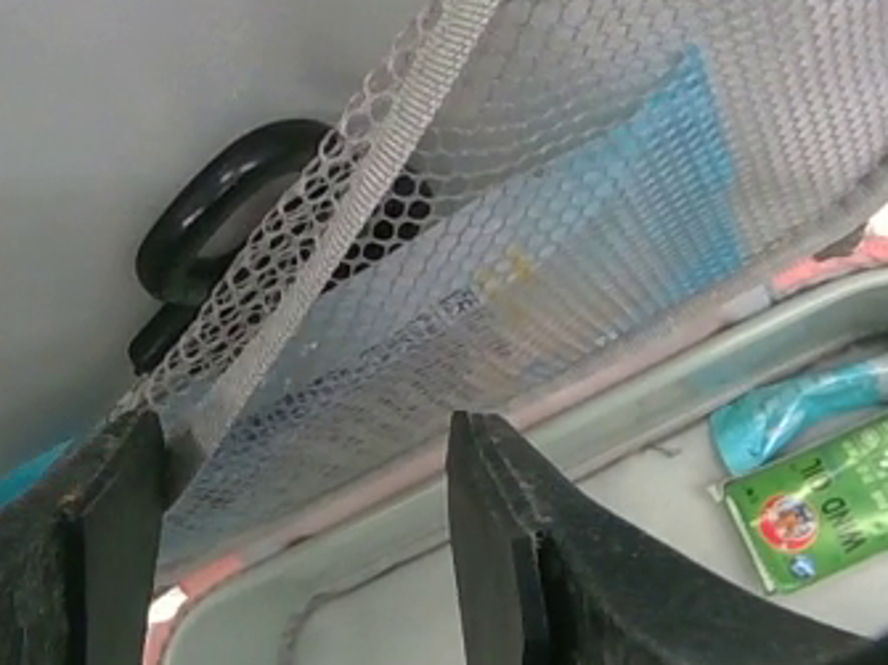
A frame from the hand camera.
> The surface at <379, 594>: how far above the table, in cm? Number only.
0.0
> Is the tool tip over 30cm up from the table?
no
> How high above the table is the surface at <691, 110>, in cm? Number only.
18.0
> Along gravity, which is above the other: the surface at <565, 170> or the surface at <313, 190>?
surface at <313, 190>
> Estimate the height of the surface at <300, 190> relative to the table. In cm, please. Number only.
22.8
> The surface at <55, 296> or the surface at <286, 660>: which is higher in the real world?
surface at <55, 296>
